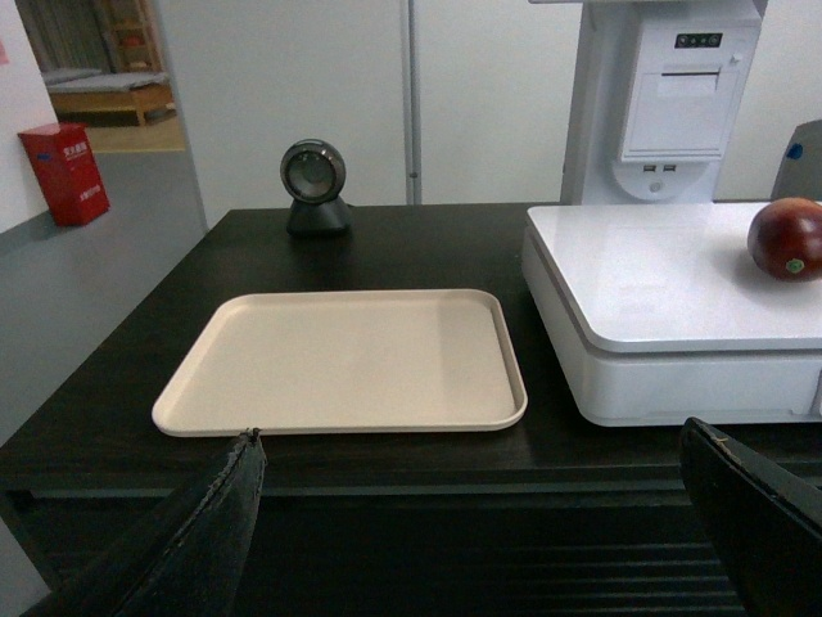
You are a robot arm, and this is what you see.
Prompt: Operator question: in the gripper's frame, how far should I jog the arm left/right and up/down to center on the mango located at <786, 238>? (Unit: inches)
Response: 10.6 in right, 3.0 in down

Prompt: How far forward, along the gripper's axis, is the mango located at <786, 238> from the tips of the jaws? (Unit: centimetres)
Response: around 28.9 cm

